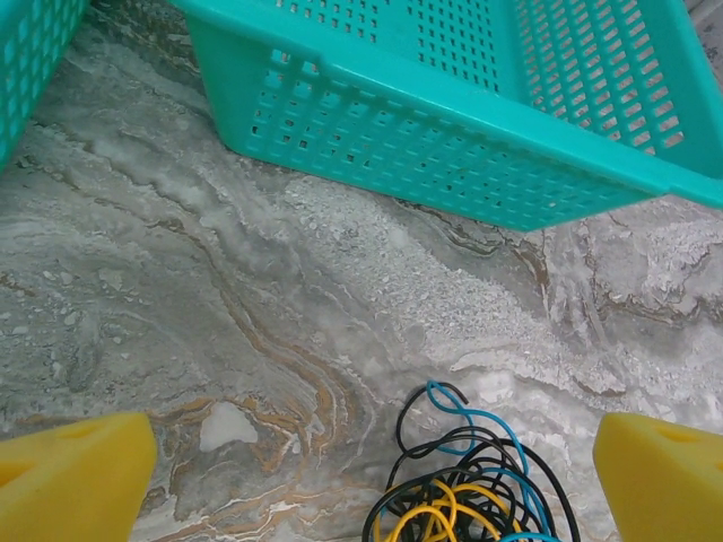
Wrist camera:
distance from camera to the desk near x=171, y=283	18.6 centimetres
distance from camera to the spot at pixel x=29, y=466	7.0 centimetres
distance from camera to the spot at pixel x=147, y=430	9.3 centimetres
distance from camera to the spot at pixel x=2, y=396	15.0 centimetres
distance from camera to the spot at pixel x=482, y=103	14.2 centimetres
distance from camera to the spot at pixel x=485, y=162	18.9 centimetres
